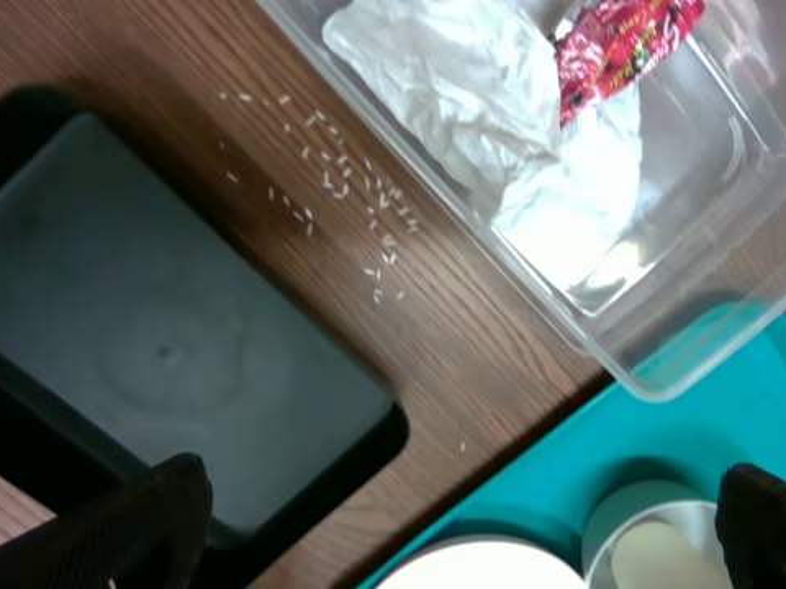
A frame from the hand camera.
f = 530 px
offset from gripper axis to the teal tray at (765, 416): 22.0 cm to the right / 17.9 cm down.
